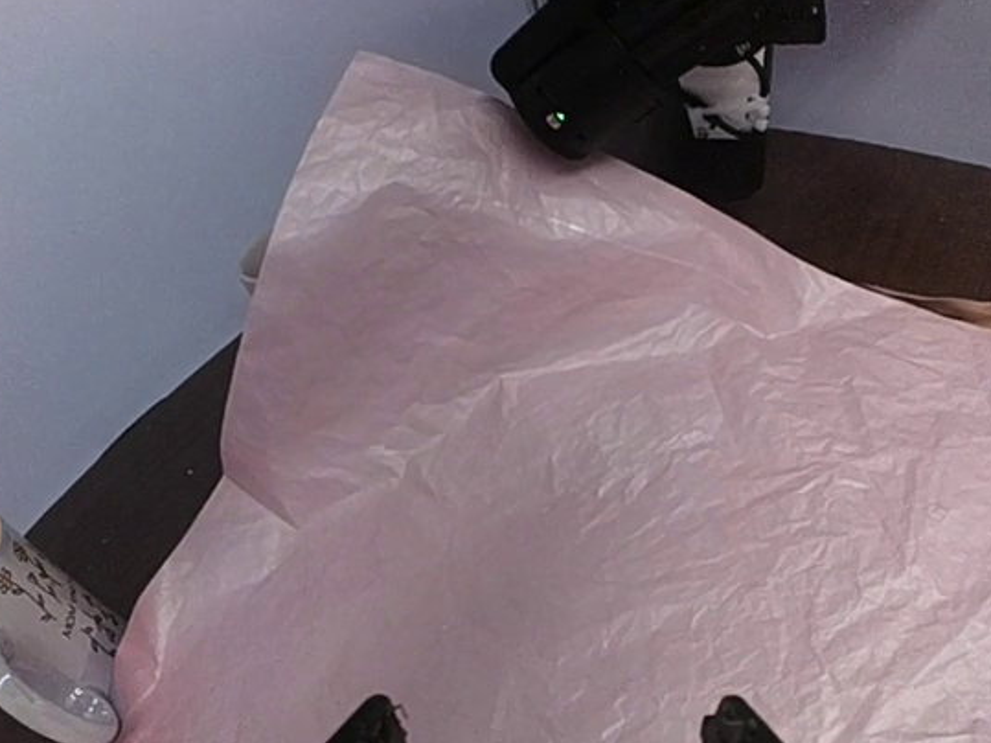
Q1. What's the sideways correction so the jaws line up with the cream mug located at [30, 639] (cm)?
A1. Left: 25.4 cm

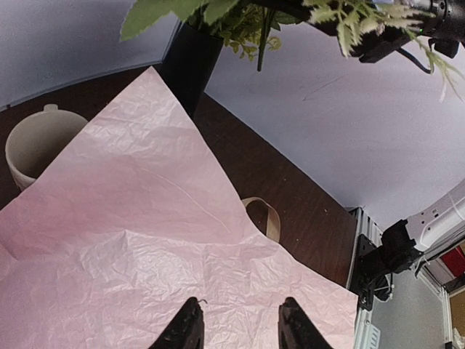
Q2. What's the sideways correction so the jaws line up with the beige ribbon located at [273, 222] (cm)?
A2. Right: 5.9 cm

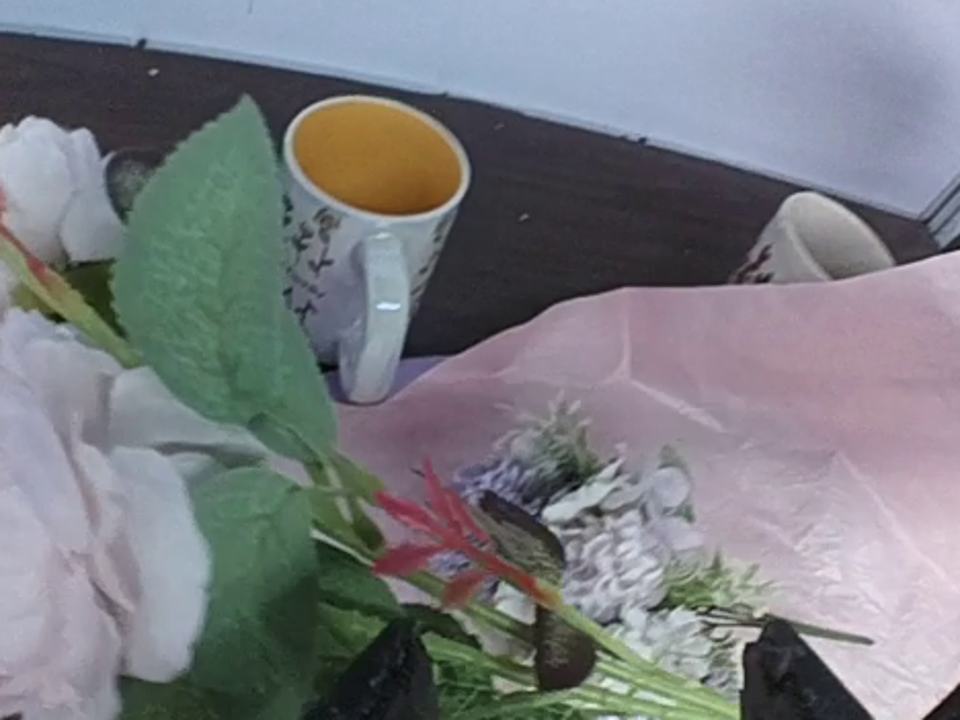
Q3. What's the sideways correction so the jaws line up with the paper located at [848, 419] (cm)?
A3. Right: 16.8 cm

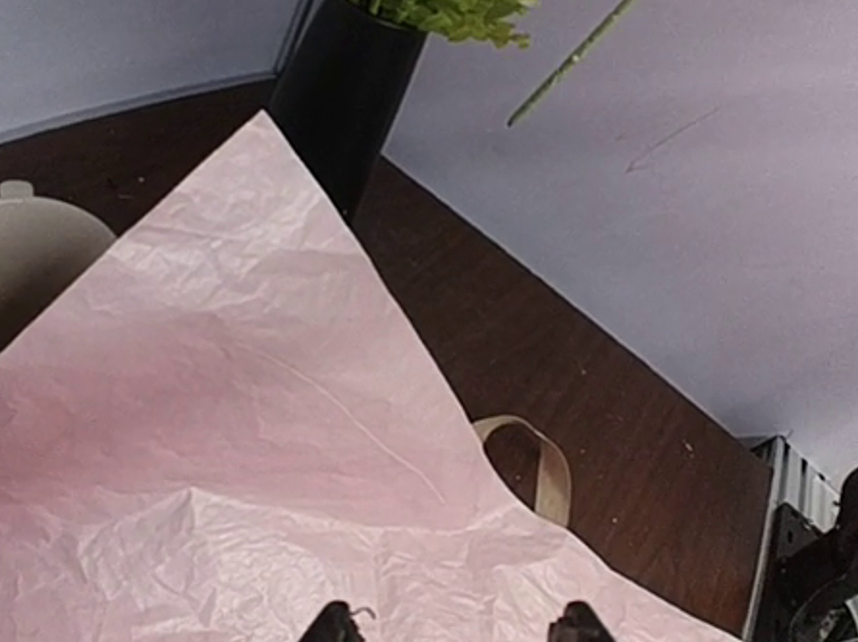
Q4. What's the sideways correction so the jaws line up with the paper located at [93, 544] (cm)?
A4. Left: 17.6 cm

